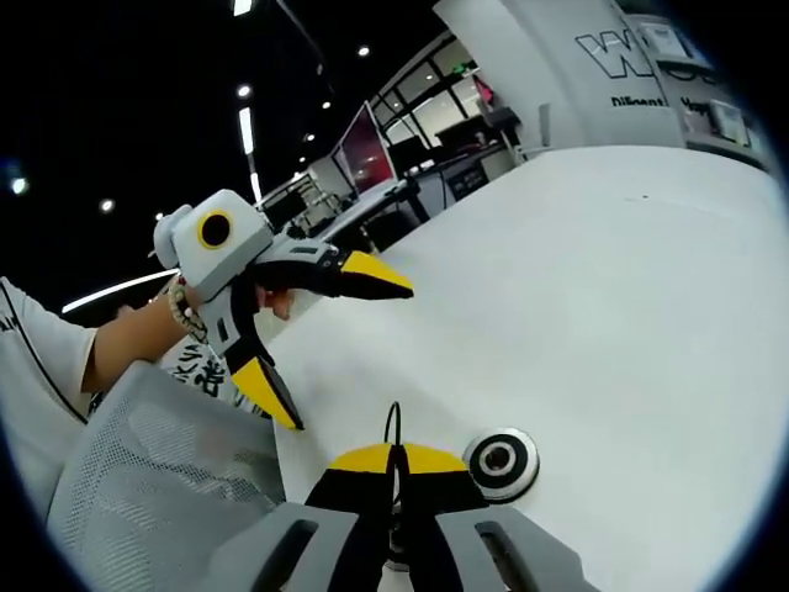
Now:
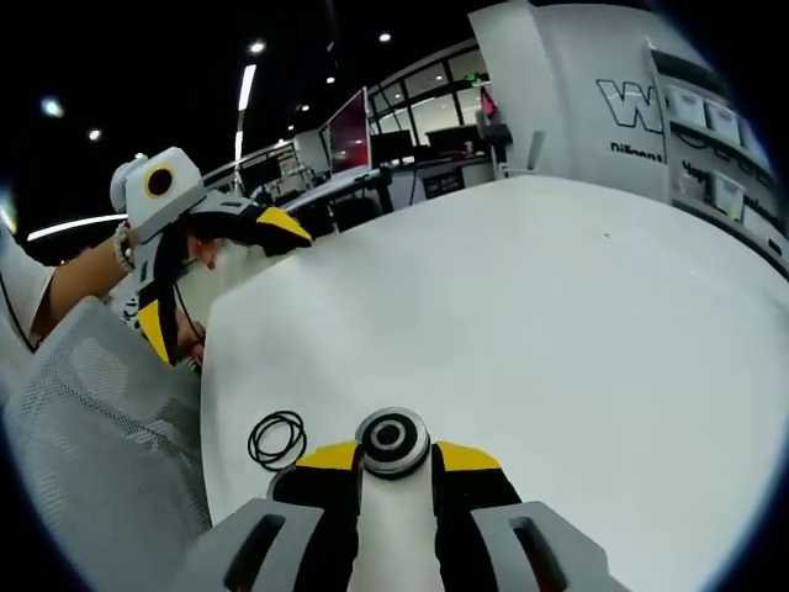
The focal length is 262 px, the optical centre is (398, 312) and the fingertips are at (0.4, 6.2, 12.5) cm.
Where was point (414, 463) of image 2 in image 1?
[526, 485]
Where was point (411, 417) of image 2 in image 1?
[518, 435]
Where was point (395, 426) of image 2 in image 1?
[503, 448]
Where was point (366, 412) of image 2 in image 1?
[470, 435]
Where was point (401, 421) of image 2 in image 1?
[508, 441]
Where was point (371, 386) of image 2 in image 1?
[467, 400]
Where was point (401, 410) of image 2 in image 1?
[506, 428]
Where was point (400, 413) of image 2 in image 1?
[505, 433]
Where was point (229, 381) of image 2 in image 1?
[323, 413]
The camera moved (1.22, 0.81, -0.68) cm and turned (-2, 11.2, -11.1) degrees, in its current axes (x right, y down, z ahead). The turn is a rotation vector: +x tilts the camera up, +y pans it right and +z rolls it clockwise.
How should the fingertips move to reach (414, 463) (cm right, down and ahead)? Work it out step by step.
In image 1: (526, 485)
Lens distortion: too large to triangulate
Estimated depth ≈ 12.1 cm
Right of the camera ≈ 0.8 cm
Down from the camera ≈ 8.0 cm
From the fingertips = (right, down, depth) − fingertips = (0.8, 8.0, 12.1) − (0.4, 6.2, 12.5) = (0.4, 1.8, -0.4) cm
Between the fingers? maybe
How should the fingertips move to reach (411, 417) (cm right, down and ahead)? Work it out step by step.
In image 1: (518, 435)
Lens distortion: too large to triangulate
Estimated depth ≈ 13.6 cm
Right of the camera ≈ 0.7 cm
Down from the camera ≈ 5.8 cm
From the fingertips = (right, down, depth) − fingertips = (0.7, 5.8, 13.6) − (0.4, 6.2, 12.5) = (0.3, -0.4, 1.1) cm
Between the fingers? maybe
